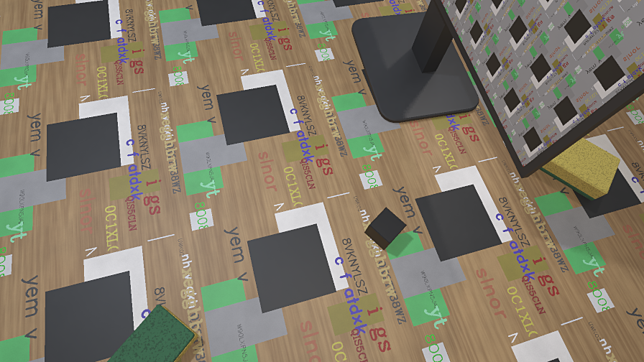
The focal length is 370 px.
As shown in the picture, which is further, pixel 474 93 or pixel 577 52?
pixel 474 93

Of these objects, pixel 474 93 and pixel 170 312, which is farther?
pixel 474 93

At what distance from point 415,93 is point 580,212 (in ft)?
0.982

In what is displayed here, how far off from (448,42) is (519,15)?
19.0 cm

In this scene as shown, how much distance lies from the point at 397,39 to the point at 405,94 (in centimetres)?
11.6

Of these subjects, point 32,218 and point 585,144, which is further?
point 585,144

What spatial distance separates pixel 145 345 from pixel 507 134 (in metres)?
0.464

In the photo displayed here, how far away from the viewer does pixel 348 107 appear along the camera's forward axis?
0.582 metres

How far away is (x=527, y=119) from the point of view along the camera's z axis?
1.251ft

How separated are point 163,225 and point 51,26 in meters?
0.409

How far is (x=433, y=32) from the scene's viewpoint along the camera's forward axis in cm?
55.4

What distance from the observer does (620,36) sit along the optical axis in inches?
10.84

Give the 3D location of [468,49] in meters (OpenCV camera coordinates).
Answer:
(0.183, -0.164, 0.460)

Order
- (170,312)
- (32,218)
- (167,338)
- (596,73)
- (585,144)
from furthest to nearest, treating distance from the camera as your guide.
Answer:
(585,144) → (32,218) → (170,312) → (167,338) → (596,73)

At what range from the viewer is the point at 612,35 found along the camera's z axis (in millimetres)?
281

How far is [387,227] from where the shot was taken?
0.467 m

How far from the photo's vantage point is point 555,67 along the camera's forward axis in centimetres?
33.7

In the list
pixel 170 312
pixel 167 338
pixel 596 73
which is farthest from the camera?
pixel 170 312

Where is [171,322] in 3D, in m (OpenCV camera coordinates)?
(-0.168, 0.159, 0.411)

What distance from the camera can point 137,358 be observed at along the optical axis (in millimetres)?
394

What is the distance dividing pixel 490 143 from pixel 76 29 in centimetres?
69.2

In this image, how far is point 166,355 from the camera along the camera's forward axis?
1.304 feet

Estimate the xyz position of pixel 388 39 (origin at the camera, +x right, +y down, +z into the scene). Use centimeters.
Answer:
(11.5, -24.5, 63.6)
